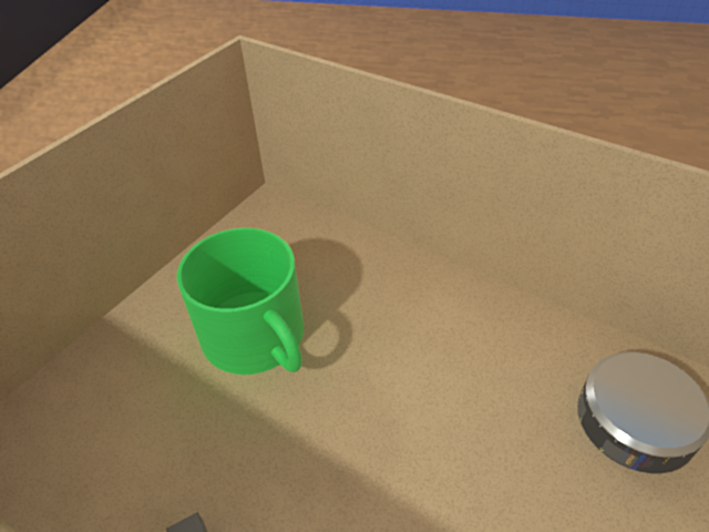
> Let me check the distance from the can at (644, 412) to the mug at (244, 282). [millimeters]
337
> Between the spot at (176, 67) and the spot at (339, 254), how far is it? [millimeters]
478
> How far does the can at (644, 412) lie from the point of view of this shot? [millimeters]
406
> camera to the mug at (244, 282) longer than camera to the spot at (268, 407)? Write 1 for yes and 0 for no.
1
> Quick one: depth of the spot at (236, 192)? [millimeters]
622
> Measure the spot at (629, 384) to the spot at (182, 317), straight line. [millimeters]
372
